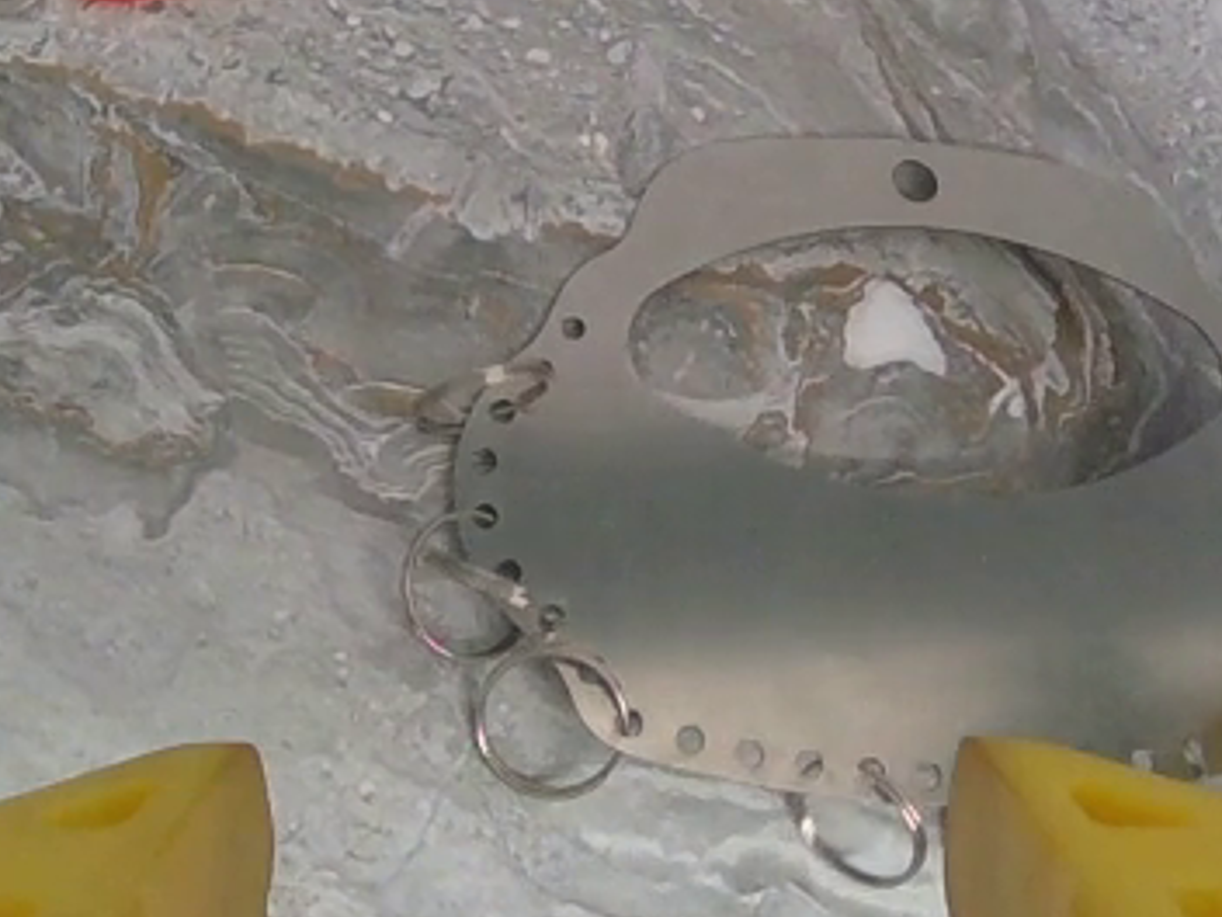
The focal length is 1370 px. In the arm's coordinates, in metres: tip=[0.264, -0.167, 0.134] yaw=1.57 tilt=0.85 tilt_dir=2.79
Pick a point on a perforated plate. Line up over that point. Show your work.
Perforated plate: pixel (796, 626)
Spot straight below the gripper: (308, 804)
Offset right in the picture ≈ 0.076 m
Offset up in the picture ≈ 0.028 m
Picture right, in the arm's axes = (cos(yaw), sin(yaw)) = (cos(1.57), sin(1.57)) = (0.001, 1.000)
Picture up, in the arm's axes = (-sin(yaw), cos(yaw)) = (-1.000, 0.001)
Move = offset right * picture right + offset up * picture up = 0.076 * (0.001, 1.000) + 0.028 * (-1.000, 0.001) = (-0.028, 0.076) m
New position = tip + move = (0.264, -0.167) + (-0.028, 0.076) = (0.236, -0.091) m
Length of the move = sqrt((-0.028)^2 + 0.076^2) = 0.081 m
Lined up before moving (within 0.02 m)? 0.081 >= 0.02, so no
